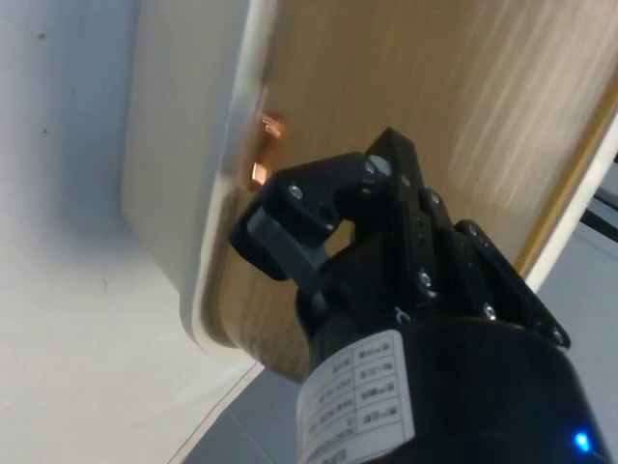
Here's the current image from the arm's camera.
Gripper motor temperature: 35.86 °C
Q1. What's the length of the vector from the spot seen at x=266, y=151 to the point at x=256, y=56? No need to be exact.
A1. Approx. 0.05 m.

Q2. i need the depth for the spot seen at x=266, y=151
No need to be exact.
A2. Approx. 0.30 m.

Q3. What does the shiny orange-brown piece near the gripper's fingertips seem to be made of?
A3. Copper or copper-coloured metal

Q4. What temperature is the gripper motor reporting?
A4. The gripper motor is reporting 35.86 °C.

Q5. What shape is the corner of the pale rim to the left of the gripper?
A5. The corner of the rim is rounded.

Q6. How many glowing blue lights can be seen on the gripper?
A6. One

